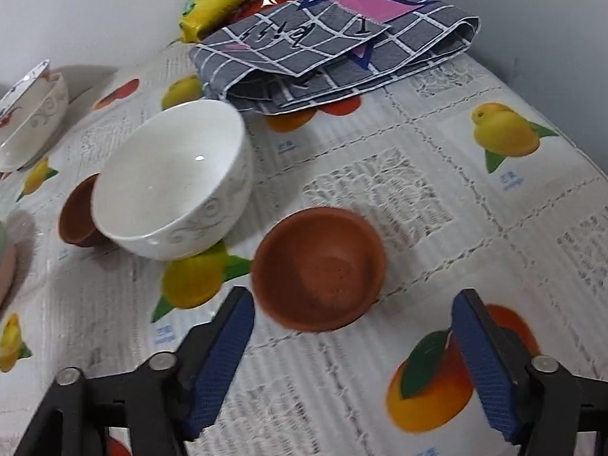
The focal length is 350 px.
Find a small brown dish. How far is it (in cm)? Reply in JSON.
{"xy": [319, 263], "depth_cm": 19.5}
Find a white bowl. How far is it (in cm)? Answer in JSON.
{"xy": [175, 187], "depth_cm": 24.7}
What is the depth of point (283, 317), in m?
0.16
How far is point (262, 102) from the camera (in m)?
0.28
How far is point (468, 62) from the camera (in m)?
0.31
